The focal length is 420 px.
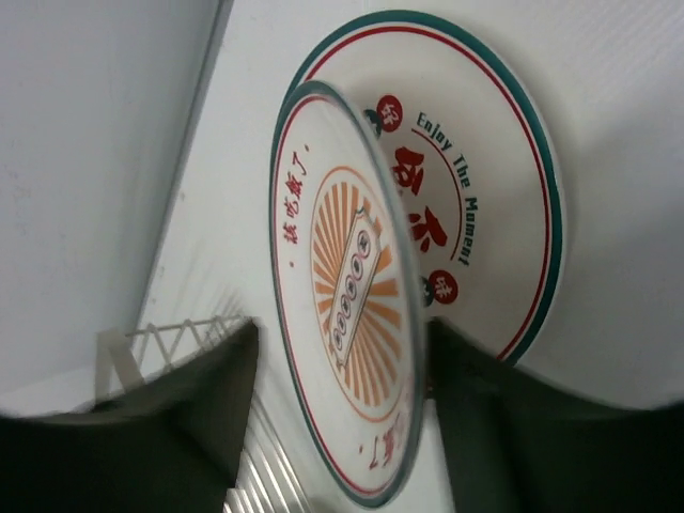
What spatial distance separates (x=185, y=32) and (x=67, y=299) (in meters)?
0.499

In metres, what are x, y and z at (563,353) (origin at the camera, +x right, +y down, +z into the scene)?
(0.085, 0.037, 0.165)

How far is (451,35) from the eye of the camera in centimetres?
16.7

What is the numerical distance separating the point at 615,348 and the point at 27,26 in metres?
0.417

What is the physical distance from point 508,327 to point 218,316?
0.318 meters

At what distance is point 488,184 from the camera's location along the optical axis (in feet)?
0.557

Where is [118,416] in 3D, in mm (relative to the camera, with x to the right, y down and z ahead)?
(-36, 25, 65)

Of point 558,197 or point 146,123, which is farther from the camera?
point 146,123

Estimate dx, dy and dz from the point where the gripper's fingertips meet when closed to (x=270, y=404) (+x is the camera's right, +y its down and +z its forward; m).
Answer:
(-0.067, 0.108, 0.230)

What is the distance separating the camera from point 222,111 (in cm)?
32.5

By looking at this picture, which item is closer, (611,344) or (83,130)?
(611,344)

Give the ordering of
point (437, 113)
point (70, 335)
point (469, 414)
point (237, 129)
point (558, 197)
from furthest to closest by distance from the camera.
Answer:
point (70, 335)
point (237, 129)
point (437, 113)
point (558, 197)
point (469, 414)

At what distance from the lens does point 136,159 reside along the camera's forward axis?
0.463 metres

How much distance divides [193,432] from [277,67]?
0.241 metres

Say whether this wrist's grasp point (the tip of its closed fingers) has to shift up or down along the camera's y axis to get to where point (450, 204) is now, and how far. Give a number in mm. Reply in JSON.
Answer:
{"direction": "up", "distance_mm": 47}

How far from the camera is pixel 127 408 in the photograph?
7.1 centimetres

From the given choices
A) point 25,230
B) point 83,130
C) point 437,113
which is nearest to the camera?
point 437,113

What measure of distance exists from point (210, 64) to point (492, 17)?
245mm

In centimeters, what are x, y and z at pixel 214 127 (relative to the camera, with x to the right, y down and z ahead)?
(-10.9, -10.8, 34.2)

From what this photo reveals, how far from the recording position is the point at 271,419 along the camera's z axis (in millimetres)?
384

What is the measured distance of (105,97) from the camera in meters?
0.381

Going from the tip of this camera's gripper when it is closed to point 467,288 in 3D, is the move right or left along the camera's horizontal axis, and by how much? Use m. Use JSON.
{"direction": "right", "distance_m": 0.054}

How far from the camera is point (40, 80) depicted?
0.341 metres

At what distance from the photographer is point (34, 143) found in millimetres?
390

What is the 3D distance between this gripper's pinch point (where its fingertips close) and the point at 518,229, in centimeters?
7.8

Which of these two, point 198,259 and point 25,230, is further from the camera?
point 25,230

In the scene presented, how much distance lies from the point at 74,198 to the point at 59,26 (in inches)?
8.39
